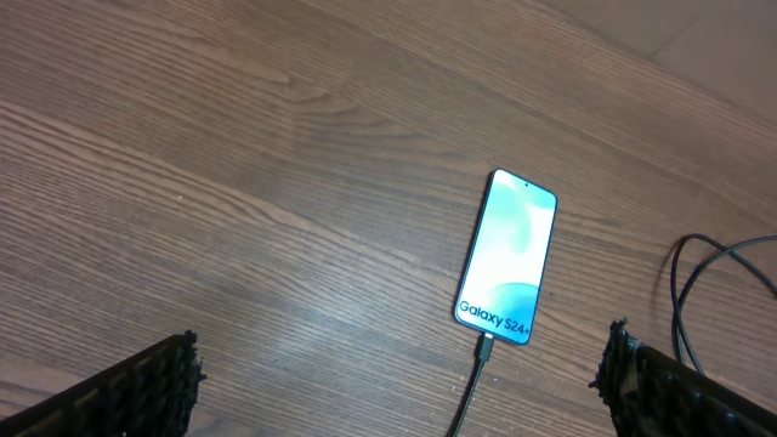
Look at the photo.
1. The phone, left or right of the fingertips, and how much, in centimeters?
Right 10.1 centimeters
2. The phone — how far ahead of the fingertips along the approach axis, in centimeters?
22.3 centimeters
